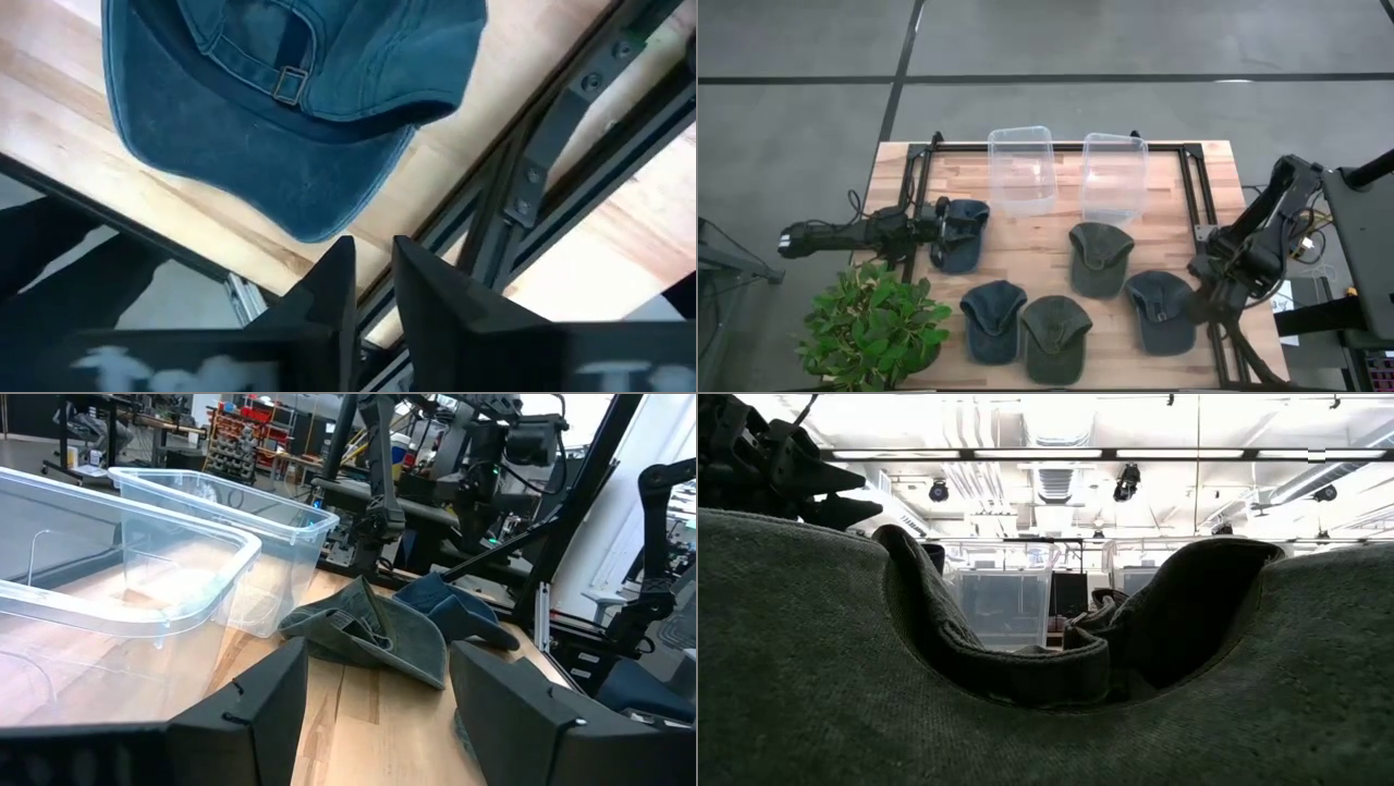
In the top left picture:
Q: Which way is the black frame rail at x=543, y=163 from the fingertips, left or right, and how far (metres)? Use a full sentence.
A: The lateral offset of the black frame rail at x=543, y=163 from the gripper fingertips is 0.095 m right.
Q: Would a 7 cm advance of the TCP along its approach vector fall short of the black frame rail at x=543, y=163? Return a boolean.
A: true
